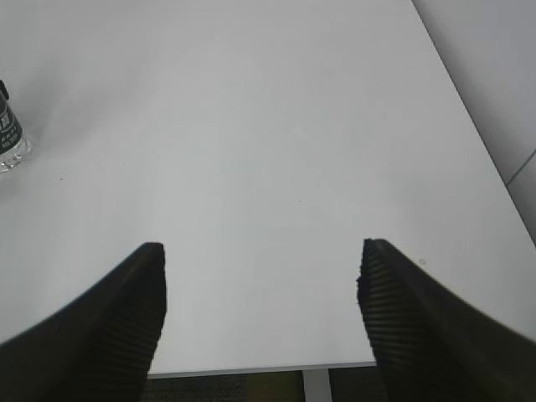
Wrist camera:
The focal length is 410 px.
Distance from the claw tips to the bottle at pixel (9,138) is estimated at 0.40 m.
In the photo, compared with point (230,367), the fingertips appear higher.
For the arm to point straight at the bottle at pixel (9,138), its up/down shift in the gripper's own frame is 0.06 m down.
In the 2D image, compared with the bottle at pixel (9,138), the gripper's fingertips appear lower.
